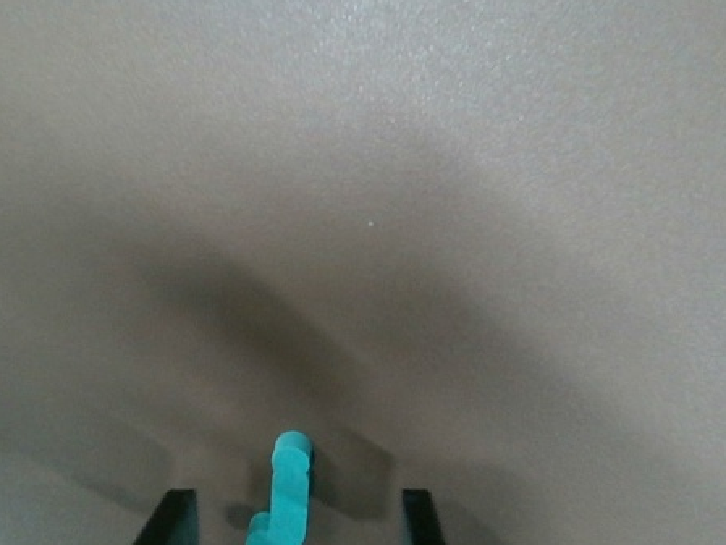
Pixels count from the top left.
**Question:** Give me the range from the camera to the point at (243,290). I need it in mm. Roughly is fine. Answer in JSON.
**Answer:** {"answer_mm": 151}

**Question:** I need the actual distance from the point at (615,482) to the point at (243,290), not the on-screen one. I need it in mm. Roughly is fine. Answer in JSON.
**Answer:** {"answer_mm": 108}

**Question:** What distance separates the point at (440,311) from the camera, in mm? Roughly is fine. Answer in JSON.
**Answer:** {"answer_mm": 153}

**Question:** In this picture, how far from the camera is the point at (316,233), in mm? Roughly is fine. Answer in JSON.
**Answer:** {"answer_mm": 148}

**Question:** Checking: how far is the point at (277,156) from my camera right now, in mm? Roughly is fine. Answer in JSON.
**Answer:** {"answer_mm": 144}

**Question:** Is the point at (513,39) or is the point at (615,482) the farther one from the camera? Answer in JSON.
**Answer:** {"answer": "point at (615,482)"}

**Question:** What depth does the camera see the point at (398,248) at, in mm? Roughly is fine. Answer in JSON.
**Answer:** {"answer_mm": 149}

